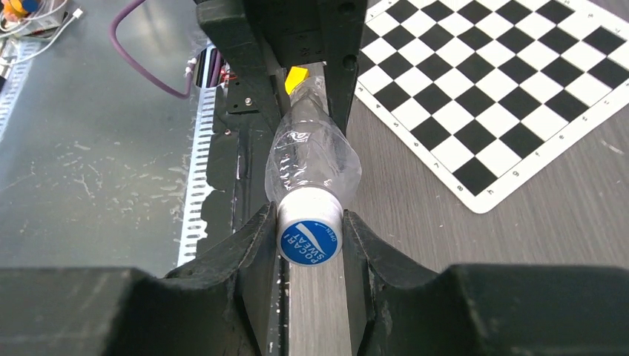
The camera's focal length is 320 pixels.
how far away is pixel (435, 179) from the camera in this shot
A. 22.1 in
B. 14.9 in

B.

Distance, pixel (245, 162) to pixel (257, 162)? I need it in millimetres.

16 mm

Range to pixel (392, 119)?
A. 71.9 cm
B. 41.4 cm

B.

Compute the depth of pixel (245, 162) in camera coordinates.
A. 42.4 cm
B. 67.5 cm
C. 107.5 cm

A.

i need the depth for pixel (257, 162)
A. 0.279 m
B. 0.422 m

B.

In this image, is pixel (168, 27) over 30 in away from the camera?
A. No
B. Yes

A.

